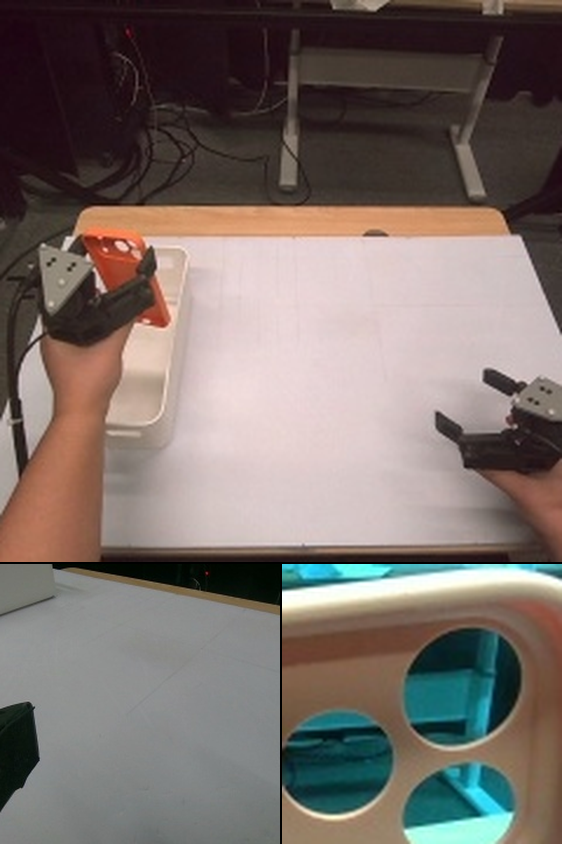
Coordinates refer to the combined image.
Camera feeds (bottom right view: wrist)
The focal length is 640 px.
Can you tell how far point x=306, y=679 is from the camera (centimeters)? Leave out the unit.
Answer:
8.5
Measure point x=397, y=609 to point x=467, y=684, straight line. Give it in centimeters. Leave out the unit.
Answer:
189.2
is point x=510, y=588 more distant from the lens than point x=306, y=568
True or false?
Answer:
False
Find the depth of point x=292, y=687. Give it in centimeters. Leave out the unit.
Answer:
8.5
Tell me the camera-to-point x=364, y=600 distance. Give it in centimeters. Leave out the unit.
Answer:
8.0
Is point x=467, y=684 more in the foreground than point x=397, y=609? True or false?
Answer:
False
